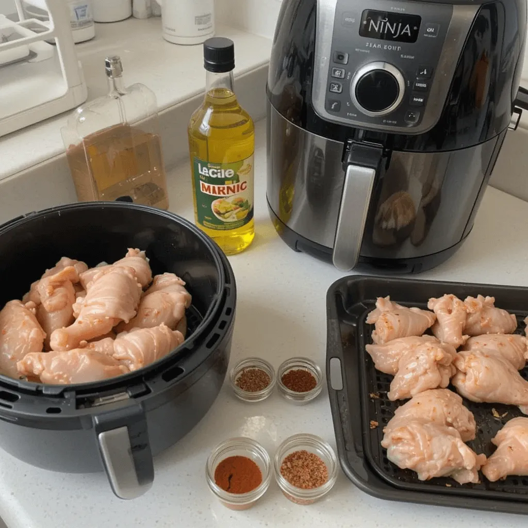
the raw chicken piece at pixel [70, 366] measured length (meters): 0.098
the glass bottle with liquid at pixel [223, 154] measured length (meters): 0.241
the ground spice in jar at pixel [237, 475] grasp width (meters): 0.043
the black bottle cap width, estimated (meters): 0.031
